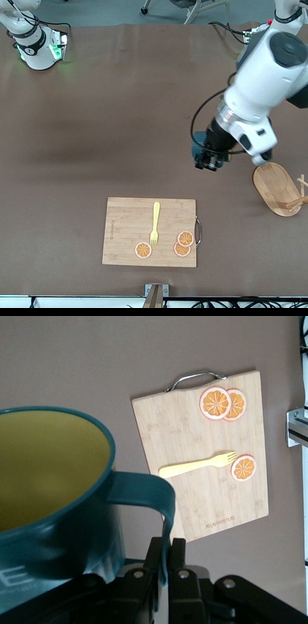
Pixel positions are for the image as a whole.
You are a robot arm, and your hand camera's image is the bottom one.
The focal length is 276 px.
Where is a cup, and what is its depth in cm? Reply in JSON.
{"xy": [34, 500], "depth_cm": 16.3}
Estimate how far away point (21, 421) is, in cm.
14.1
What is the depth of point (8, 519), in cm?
16.2
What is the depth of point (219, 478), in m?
0.565
